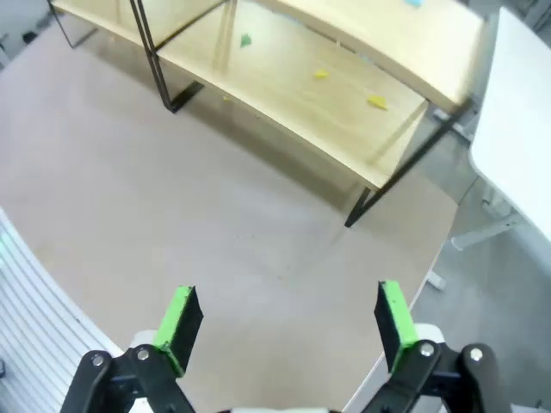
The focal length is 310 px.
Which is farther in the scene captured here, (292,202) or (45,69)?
(45,69)

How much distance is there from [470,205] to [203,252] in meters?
1.599

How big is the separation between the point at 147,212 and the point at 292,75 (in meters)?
0.329

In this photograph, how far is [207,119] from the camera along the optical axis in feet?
1.878

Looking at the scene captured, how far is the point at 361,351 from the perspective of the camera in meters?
0.469

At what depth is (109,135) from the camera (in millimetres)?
547

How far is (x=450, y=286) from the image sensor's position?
1322 mm

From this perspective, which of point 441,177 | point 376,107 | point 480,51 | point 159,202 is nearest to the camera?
point 480,51

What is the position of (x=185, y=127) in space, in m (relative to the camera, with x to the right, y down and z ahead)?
(-0.172, -0.163, 0.564)

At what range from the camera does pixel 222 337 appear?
1.508 ft

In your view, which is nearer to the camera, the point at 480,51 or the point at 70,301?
the point at 480,51

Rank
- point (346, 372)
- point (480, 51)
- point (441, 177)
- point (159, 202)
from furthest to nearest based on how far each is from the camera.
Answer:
point (441, 177), point (159, 202), point (346, 372), point (480, 51)

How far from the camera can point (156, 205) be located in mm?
515

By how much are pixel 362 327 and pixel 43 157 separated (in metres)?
0.709

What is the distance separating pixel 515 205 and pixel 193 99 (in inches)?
31.40

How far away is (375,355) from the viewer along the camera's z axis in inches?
18.43

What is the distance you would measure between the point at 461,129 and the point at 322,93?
163.4cm

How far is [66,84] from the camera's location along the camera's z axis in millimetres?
578

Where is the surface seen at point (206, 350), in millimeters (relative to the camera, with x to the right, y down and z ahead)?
(-109, 218, 451)

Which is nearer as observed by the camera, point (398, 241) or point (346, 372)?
point (346, 372)

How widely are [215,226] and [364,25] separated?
384 millimetres

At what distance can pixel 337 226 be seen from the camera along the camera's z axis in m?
0.532

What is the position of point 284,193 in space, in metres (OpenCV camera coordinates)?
(0.016, -0.034, 0.541)
